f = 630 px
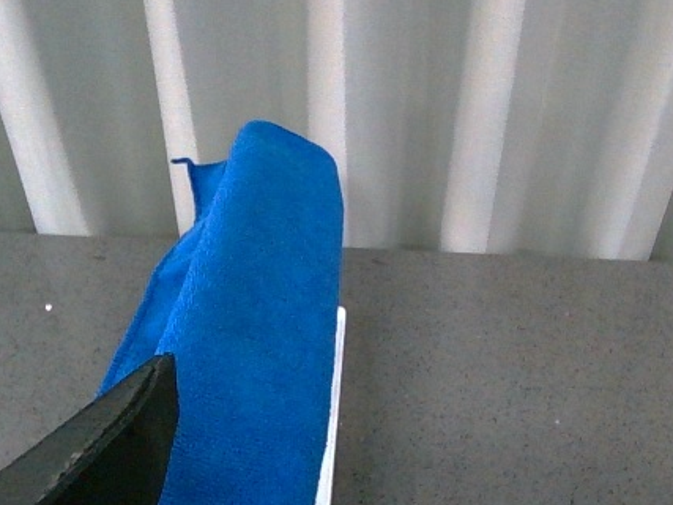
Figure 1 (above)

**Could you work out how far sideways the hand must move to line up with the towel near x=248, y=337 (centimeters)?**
left: 6.9

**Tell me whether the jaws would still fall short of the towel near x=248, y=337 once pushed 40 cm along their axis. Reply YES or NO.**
NO

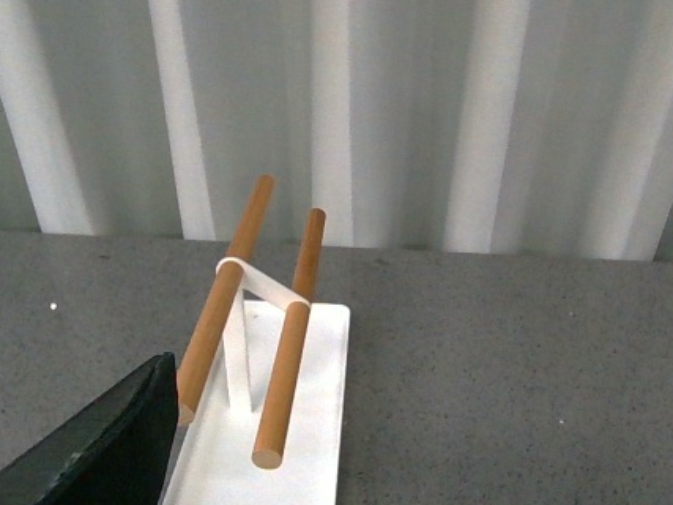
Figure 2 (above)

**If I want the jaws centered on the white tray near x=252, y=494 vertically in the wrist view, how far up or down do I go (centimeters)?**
down: 27.6

